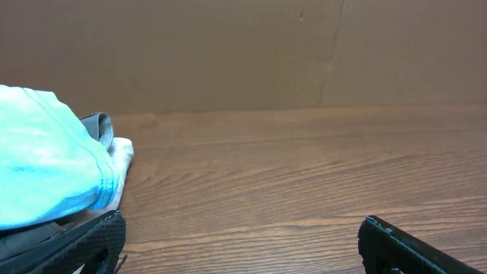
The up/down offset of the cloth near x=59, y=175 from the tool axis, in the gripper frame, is 4.6 cm down.
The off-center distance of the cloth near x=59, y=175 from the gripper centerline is 15.4 cm to the left.
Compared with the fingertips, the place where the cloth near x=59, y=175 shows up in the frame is higher.
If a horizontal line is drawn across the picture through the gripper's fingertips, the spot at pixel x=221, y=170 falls above it.
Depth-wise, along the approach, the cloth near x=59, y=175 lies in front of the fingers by 9.9 cm.
